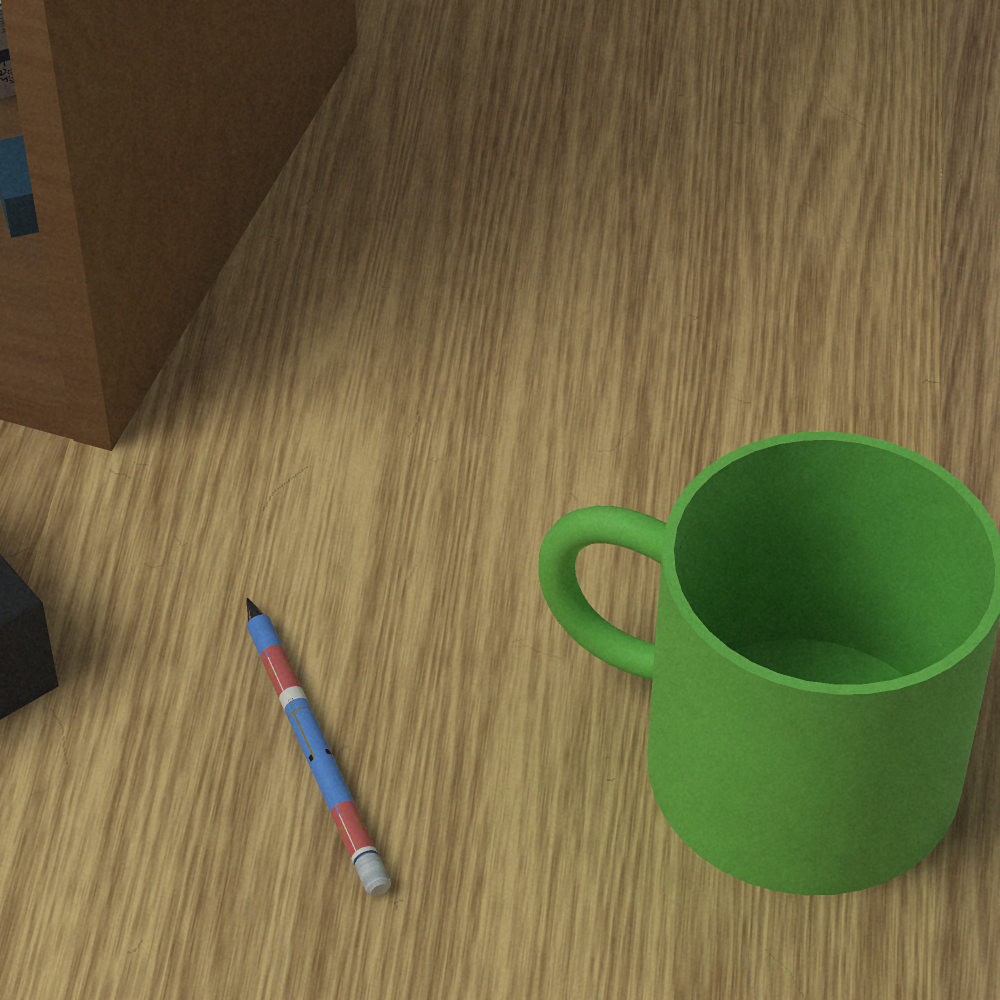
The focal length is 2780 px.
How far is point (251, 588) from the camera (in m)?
0.801
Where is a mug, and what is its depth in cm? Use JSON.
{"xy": [813, 605], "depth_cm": 77.2}
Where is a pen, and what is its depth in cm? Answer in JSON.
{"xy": [317, 753], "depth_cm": 75.4}
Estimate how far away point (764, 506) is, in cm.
73.8
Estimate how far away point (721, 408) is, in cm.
84.9
